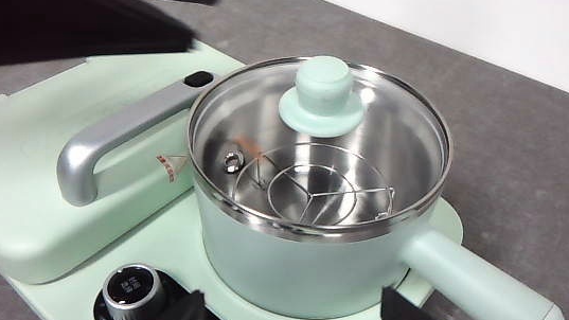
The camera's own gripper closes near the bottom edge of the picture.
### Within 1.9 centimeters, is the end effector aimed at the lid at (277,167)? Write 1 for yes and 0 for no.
0

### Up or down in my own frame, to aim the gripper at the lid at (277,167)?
down

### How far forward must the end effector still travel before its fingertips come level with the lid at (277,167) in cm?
21.7 centimeters

